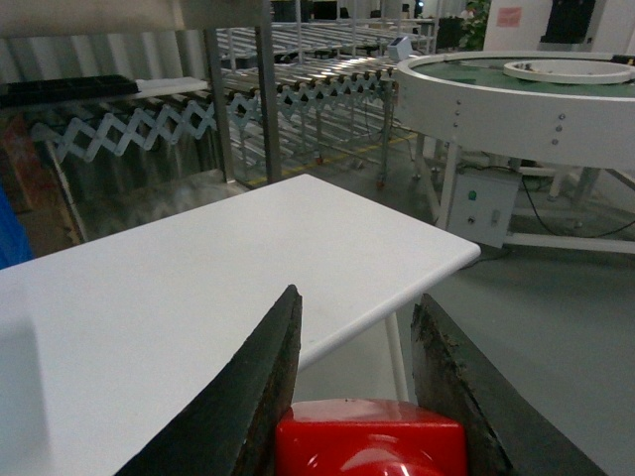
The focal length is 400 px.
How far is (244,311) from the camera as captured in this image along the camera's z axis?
1.773 feet

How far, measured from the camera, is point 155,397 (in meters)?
0.421

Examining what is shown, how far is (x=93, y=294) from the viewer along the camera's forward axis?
0.582 meters

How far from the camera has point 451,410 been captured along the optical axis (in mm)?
72

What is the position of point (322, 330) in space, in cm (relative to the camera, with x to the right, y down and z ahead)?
(-0.1, 10.5, 50.2)

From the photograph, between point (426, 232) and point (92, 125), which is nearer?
point (426, 232)

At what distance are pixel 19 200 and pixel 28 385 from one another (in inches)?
31.06

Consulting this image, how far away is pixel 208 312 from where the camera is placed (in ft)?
1.780

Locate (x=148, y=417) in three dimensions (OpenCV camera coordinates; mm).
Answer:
(-177, 172, 400)

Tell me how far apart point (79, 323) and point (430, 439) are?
0.574 m

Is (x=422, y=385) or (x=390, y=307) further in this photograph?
(x=390, y=307)

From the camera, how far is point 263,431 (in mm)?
64

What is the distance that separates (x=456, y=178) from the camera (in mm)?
1693

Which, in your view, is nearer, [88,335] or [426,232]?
[88,335]

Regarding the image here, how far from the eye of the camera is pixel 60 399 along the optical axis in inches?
16.61

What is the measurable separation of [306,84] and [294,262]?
5.296 ft

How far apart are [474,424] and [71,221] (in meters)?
1.296
